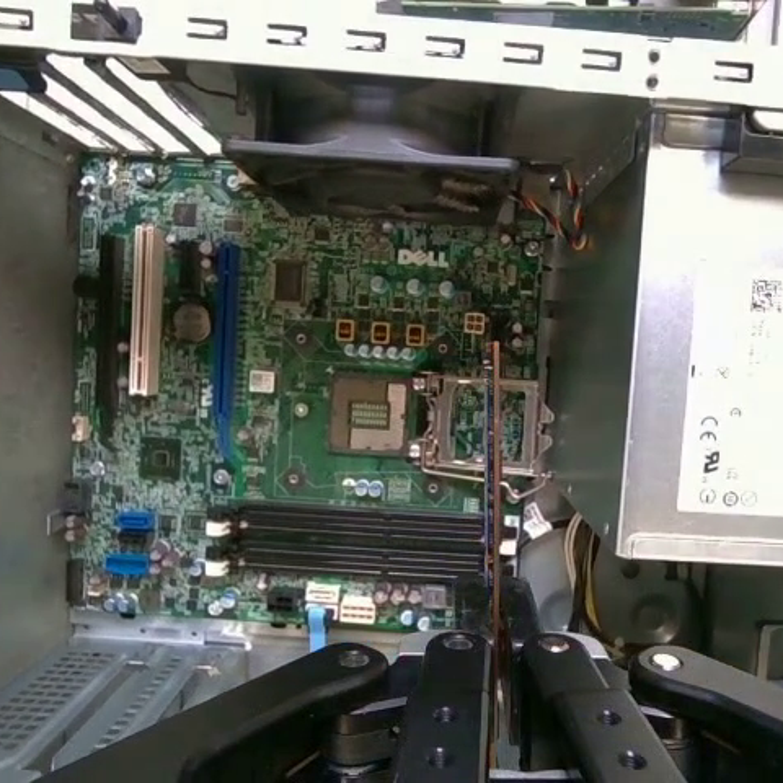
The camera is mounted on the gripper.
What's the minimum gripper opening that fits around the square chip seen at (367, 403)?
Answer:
Roughly 1.6 inches
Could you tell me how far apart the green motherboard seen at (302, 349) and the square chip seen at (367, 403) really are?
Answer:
Roughly 1.8 inches
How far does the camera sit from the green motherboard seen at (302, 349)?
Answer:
Roughly 13.4 inches
